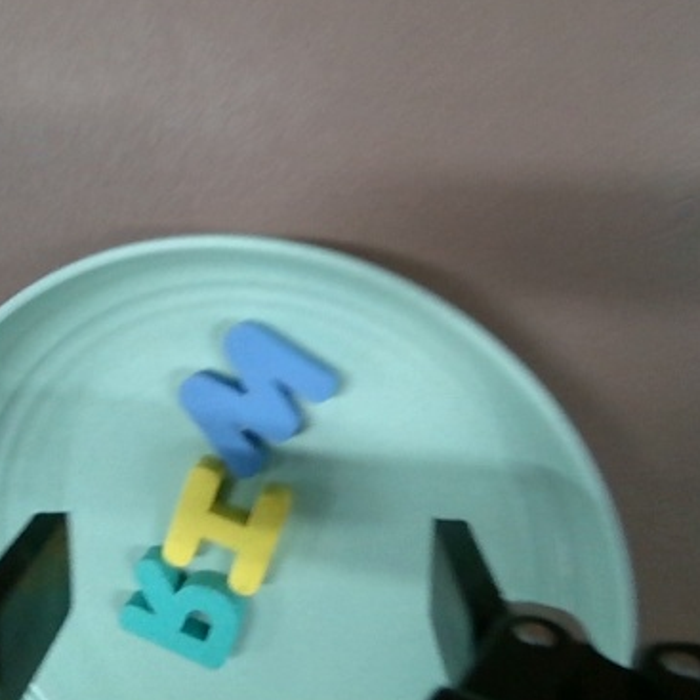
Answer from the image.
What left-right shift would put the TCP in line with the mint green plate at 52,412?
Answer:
60 millimeters left
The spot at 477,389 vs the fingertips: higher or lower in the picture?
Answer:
higher
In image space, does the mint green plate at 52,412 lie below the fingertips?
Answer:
no
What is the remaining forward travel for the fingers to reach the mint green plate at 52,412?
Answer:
~50 millimeters
